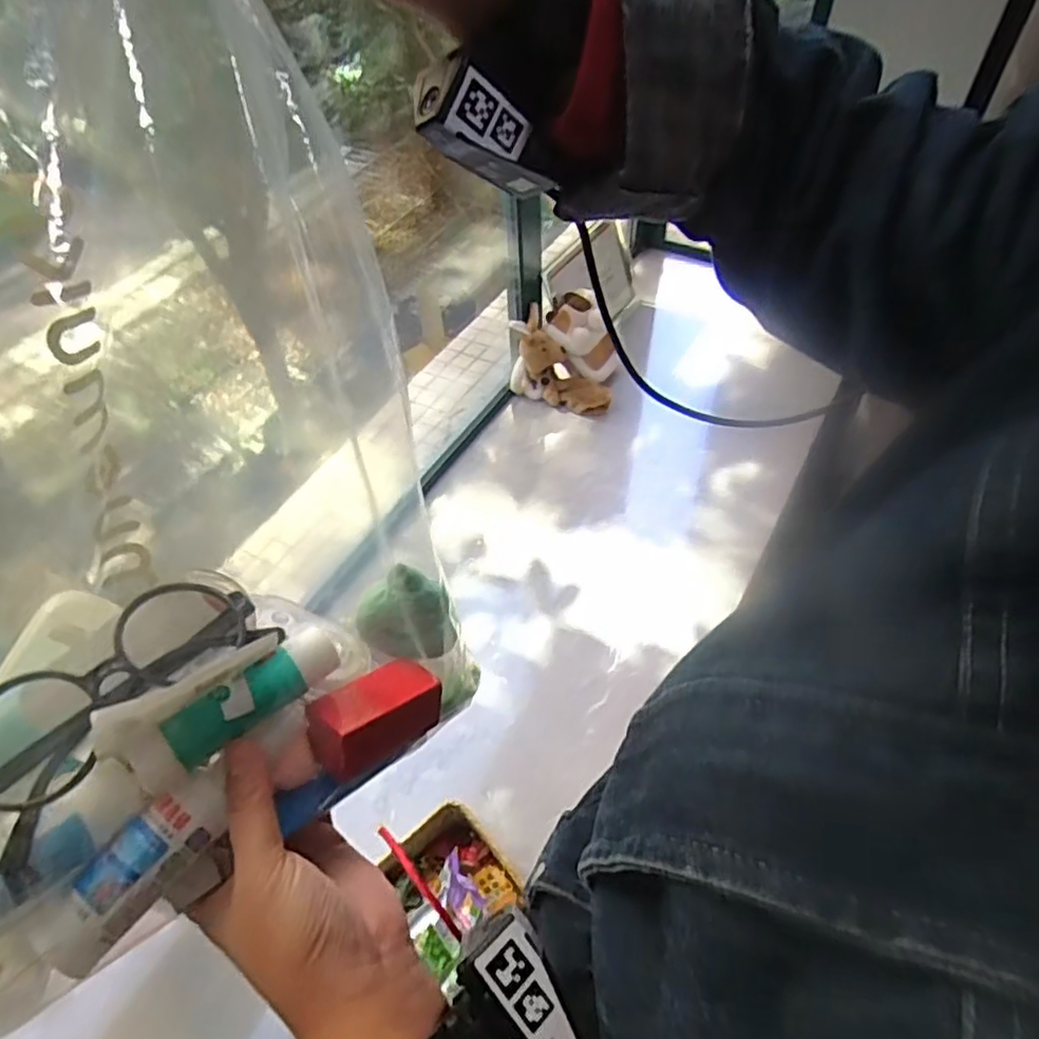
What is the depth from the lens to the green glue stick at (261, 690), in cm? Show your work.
Edge pixels: (171, 751), (332, 640)
Real size across the view ≈ 8.4 cm
Size in pixels = sqrt((332 - 171)^2 + (751 - 640)^2) = 196 px
Focal length ≈ 670 px
Depth = focal length * real size / size in pixels = 670 * 8.4 / 196 = 28.7 cm
